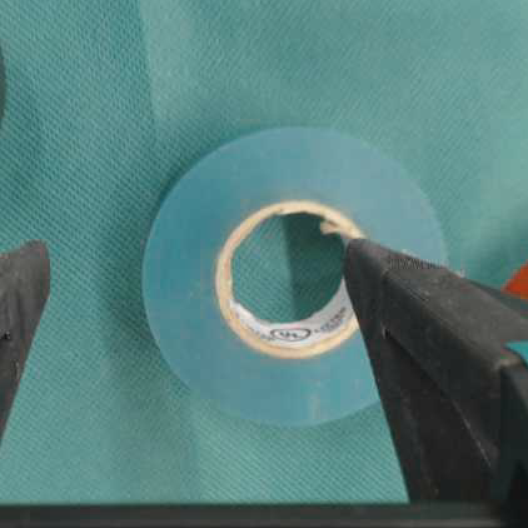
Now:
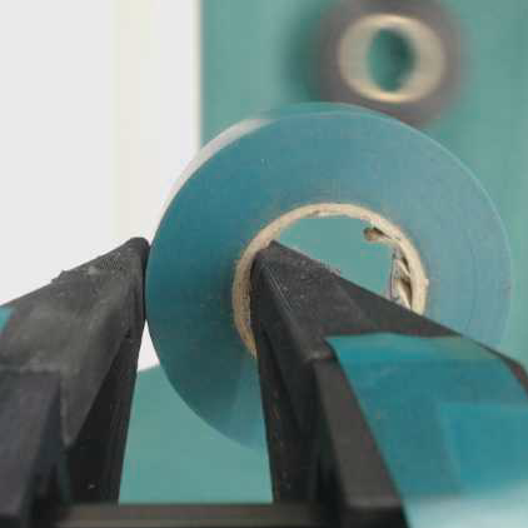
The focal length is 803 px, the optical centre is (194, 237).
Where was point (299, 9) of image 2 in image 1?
out of view
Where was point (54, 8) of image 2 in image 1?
out of view
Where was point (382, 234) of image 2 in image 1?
moved
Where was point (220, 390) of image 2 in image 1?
moved
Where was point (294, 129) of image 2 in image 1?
moved
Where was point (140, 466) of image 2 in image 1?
out of view
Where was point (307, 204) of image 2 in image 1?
moved
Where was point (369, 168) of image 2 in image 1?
moved
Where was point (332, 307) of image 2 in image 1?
on the gripper
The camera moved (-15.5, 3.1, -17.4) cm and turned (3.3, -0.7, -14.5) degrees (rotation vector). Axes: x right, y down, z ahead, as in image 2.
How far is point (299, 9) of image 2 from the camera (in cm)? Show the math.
In image 1: out of view, so can't triangulate
Depth ~ 36.7 cm
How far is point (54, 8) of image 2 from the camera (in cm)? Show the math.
In image 1: out of view, so can't triangulate
Depth ~ 37.0 cm
